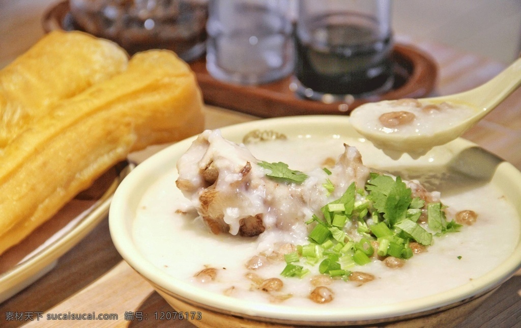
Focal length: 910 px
How far is the shredded meat seen at x=252, y=190 located from the cilantro leaf seen at x=389, y=197?
(A) 55 millimeters (B) 19 millimeters (C) 11 millimeters (D) 32 millimeters

A

